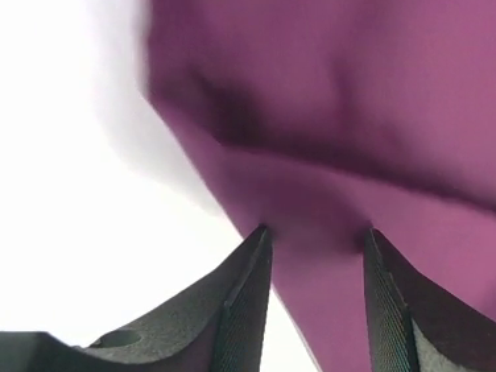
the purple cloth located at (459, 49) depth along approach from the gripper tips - 4cm
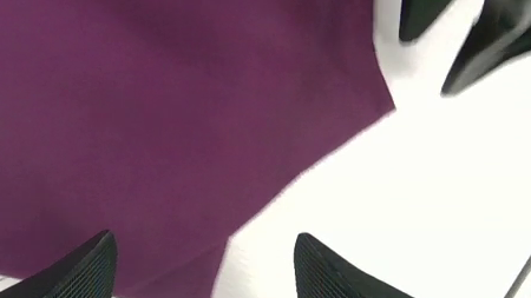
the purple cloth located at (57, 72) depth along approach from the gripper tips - 11cm
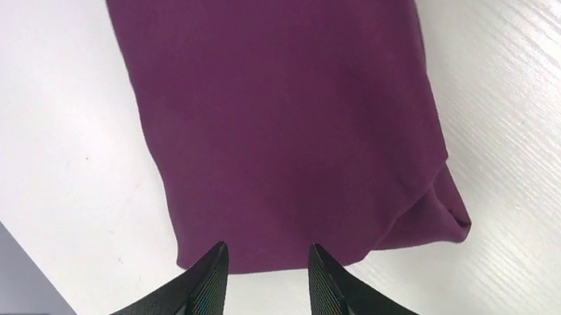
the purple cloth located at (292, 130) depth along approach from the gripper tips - 12cm
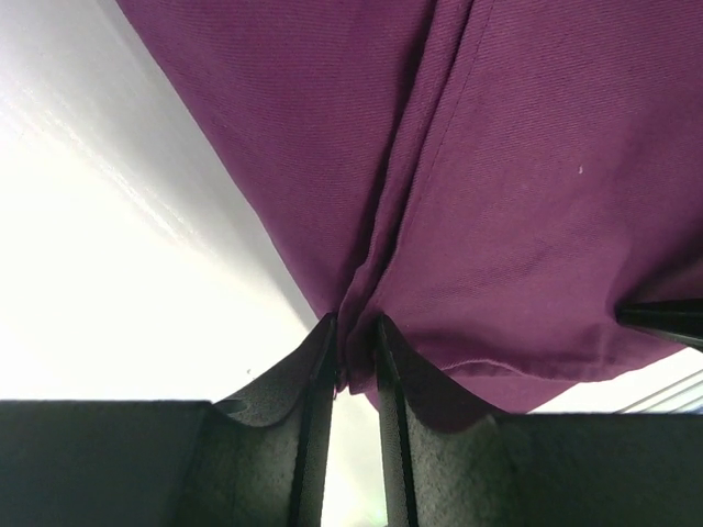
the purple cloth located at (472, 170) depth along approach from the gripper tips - 3cm
